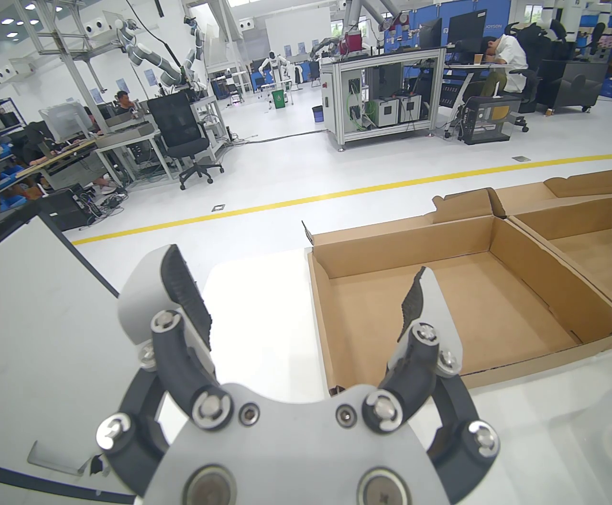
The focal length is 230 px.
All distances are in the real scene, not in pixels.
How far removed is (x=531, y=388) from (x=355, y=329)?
203mm

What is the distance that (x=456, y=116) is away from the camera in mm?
2696

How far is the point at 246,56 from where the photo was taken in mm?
5367

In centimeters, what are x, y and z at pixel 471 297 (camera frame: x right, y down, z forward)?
(25.4, 6.1, 32.6)

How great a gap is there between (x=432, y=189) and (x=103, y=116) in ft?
14.357

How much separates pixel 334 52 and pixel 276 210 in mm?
2356

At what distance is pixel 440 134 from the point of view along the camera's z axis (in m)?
2.801

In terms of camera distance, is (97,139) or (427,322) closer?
(427,322)

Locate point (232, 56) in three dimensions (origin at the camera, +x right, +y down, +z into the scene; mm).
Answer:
(-1623, -4902, 5371)

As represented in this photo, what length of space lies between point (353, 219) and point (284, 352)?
1.569 metres

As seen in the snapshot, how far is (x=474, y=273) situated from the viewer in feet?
1.176

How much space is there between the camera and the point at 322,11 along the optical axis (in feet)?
14.111

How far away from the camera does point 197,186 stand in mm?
2789

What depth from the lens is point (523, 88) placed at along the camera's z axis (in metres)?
2.589

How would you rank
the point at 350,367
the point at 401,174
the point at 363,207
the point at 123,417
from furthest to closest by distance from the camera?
1. the point at 401,174
2. the point at 363,207
3. the point at 350,367
4. the point at 123,417

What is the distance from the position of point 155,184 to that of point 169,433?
11.844ft

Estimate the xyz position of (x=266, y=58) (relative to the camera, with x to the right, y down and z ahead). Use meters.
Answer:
(-0.792, -4.822, 5.352)

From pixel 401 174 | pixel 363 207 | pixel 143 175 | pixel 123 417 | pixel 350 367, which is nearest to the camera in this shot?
pixel 123 417

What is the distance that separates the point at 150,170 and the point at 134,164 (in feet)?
0.814

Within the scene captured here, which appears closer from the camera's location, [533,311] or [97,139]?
[533,311]

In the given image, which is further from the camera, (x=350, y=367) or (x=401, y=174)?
(x=401, y=174)

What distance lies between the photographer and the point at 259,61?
543.0 cm

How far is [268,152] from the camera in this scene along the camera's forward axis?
3.272 meters
